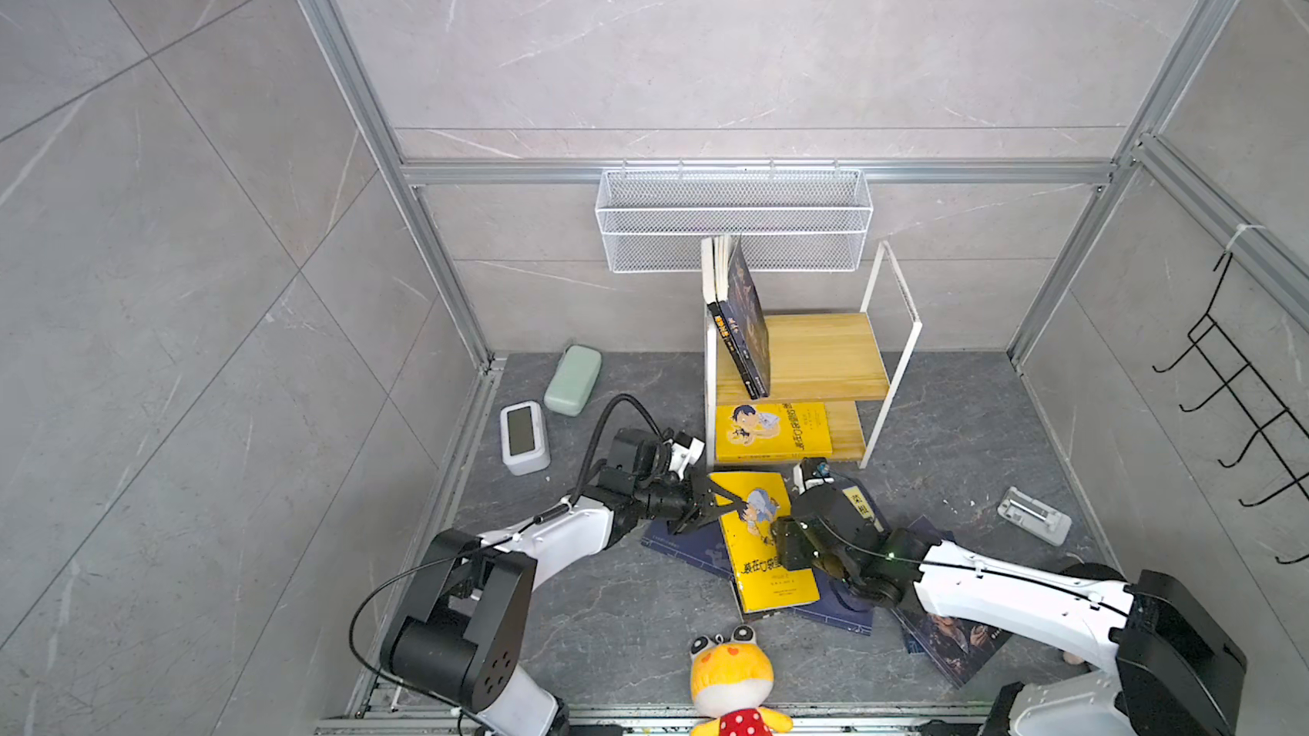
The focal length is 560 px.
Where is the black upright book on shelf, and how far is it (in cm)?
(728, 275), 76.3 cm
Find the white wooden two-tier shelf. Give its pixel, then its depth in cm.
(833, 359), 93.6 cm
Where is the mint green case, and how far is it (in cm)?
(572, 382), 115.4 cm
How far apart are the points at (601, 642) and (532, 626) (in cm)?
11.1
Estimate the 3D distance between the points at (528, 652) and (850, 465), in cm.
62.6
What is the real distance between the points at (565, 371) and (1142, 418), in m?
1.053
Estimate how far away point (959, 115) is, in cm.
88.9
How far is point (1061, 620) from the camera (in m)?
0.474
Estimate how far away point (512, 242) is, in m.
1.058
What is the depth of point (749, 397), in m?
0.874
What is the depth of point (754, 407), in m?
1.074
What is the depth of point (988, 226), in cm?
104.5
